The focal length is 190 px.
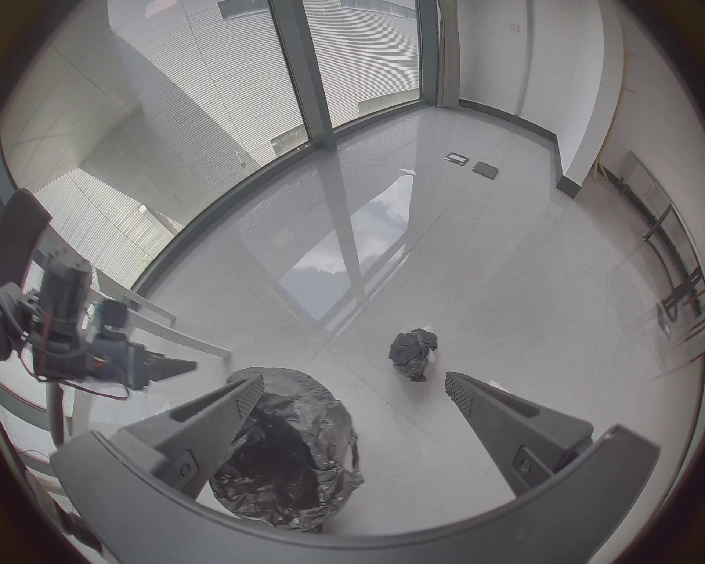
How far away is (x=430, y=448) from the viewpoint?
1.078ft

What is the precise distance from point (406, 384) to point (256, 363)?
1.340 ft

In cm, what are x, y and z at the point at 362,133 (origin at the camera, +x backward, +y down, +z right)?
(-112.3, -103.7, 7.8)

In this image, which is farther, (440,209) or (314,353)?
(440,209)

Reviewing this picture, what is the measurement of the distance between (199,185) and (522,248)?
4.782ft

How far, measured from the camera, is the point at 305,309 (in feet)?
1.803

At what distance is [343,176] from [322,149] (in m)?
0.402

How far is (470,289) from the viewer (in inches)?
19.75

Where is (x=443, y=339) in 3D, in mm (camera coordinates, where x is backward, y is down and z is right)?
(-451, 144, 236)

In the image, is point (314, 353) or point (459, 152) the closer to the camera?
point (314, 353)

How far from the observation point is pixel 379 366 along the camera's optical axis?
445mm

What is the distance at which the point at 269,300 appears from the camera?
582 millimetres

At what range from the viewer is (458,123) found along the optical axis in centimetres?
114.6

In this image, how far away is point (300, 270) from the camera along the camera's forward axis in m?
0.620

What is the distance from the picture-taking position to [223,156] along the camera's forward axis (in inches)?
29.72

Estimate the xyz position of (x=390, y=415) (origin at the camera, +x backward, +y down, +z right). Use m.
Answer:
(-0.384, 0.308, 0.090)

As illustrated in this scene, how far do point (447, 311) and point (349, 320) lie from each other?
271 mm

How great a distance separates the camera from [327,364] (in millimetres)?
465

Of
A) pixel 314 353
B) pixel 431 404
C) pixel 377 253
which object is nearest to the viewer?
pixel 431 404

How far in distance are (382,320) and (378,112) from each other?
1.617 meters

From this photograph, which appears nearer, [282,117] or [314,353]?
[314,353]

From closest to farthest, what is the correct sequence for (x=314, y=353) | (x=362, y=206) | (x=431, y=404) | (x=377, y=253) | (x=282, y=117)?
(x=431, y=404)
(x=314, y=353)
(x=377, y=253)
(x=362, y=206)
(x=282, y=117)

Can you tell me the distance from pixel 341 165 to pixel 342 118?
0.545 meters
